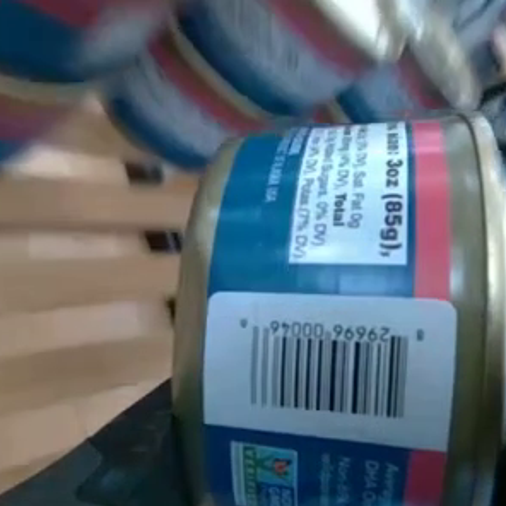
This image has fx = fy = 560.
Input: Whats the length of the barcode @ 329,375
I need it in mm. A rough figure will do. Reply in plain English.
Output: Taking its longest dimension, the barcode @ 329,375 measures about 21 millimetres.
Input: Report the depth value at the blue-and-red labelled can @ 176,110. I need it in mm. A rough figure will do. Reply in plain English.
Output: The range from the camera to the blue-and-red labelled can @ 176,110 is 183 millimetres.
